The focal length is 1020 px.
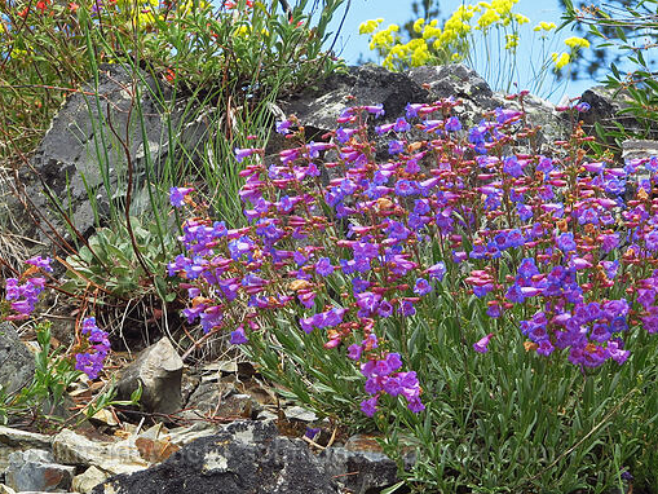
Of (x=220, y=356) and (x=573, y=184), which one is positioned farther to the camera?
(x=220, y=356)

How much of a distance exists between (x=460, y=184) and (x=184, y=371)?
5.87 ft

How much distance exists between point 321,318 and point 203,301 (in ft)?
1.72

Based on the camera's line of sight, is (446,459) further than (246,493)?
Yes

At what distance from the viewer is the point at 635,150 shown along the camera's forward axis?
17.2 ft

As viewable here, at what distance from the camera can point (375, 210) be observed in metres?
3.11

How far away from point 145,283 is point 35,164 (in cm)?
134

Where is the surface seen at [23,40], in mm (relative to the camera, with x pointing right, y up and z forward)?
(-1782, 1204, 5817)

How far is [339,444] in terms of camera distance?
3677 mm

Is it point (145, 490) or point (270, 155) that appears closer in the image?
point (145, 490)

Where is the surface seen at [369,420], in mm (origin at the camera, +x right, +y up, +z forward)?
(138, -609, 3637)

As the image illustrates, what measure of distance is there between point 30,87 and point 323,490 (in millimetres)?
4073

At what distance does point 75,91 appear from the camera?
212 inches

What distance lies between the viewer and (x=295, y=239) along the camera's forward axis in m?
4.26

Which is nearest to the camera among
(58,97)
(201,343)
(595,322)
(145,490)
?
(145,490)

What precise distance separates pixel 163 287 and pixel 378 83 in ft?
5.92

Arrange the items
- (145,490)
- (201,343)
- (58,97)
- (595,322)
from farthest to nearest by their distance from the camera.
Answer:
(58,97) → (201,343) → (595,322) → (145,490)

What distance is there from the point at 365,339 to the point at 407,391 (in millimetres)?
279

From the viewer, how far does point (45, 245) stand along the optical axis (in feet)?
18.0

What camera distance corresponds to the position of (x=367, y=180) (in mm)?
3594

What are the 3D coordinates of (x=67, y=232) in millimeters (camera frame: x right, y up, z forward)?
(-1398, 78, 5391)

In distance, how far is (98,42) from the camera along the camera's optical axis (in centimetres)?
553

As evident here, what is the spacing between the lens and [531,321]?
2.96 m
